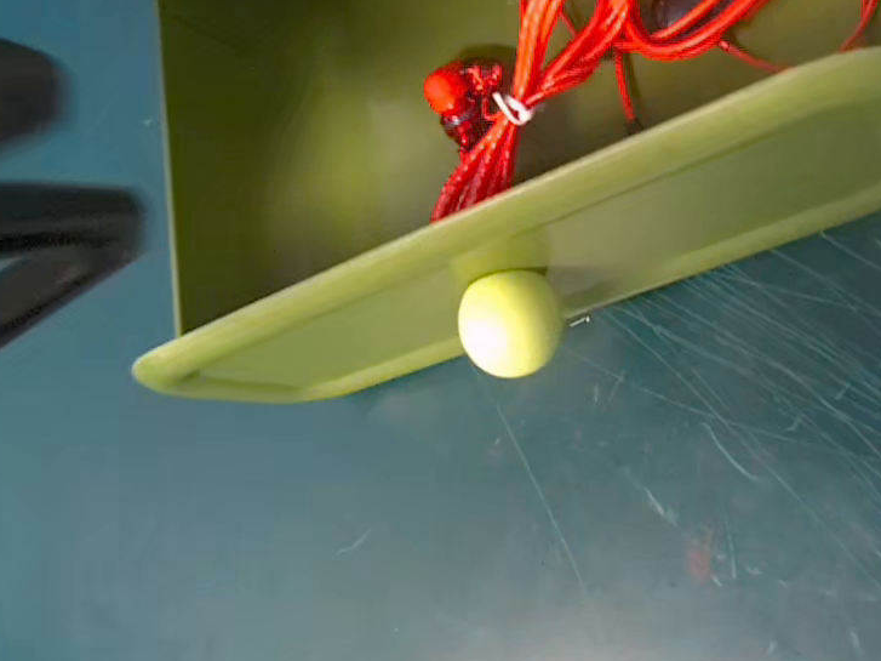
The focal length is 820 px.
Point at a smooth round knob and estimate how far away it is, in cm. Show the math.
Location: (509, 317)
Edge pixels: (461, 339), (560, 308)
Apparent size = √((560 - 461)² + (339 - 308)²) = 104 px
Actual size ≈ 2.3 cm
Distance from the camera = focal length · actual size / apparent size = 820 · 2.3 / 104 = 18.1 cm
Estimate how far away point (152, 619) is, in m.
0.291
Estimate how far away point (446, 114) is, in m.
0.237
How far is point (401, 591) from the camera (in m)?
0.239
